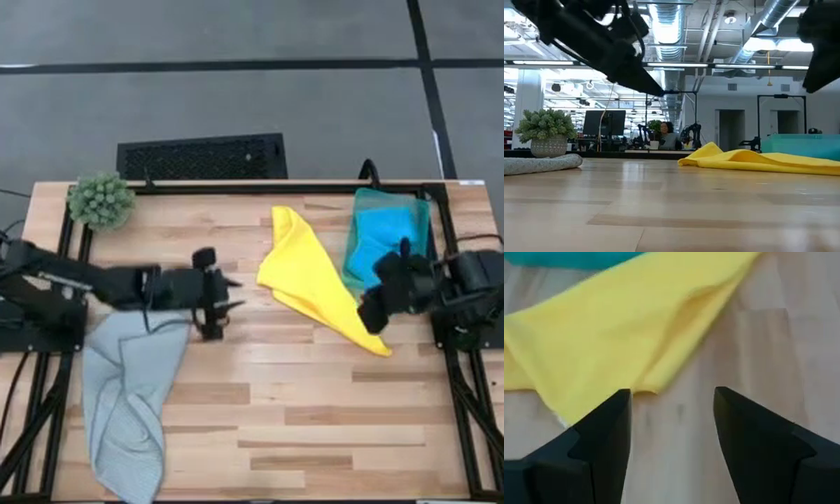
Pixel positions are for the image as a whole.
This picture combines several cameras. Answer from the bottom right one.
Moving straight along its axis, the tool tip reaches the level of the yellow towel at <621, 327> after 0.183 meters.
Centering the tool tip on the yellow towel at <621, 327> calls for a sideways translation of 0.032 meters to the left.
